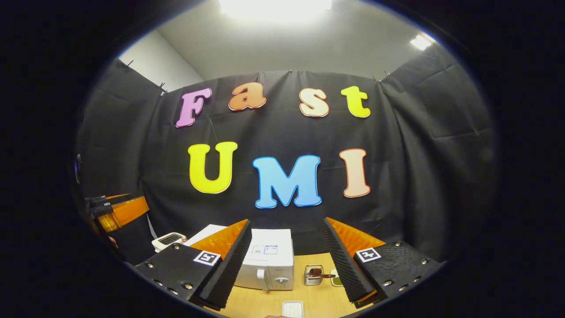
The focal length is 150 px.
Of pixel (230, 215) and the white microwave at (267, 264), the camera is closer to the white microwave at (267, 264).
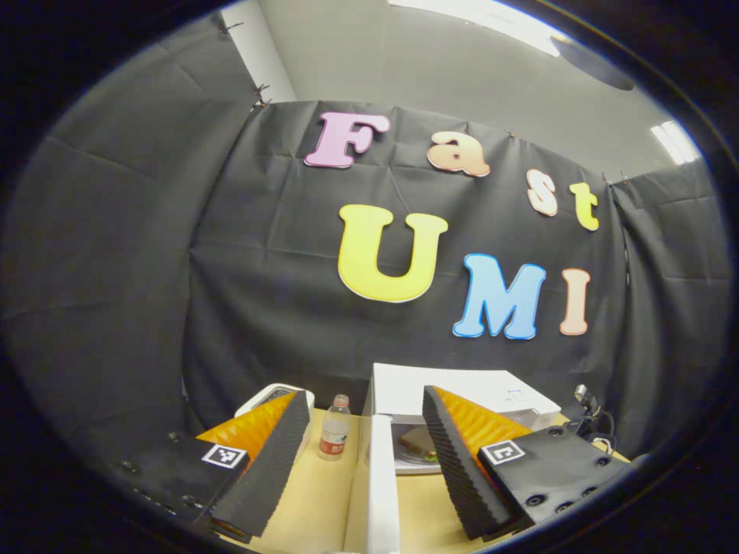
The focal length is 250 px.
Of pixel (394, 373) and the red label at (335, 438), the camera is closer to the red label at (335, 438).
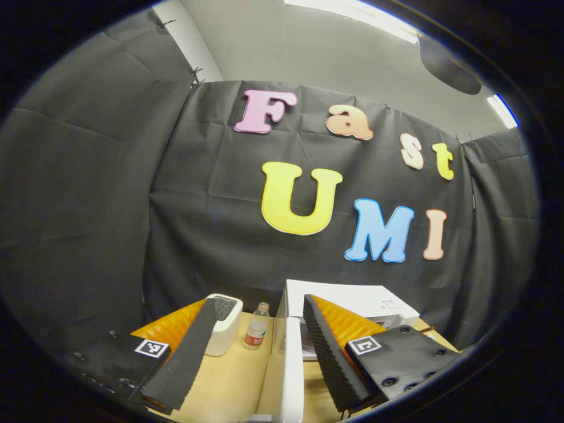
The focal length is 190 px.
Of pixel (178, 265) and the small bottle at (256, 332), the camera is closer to the small bottle at (256, 332).
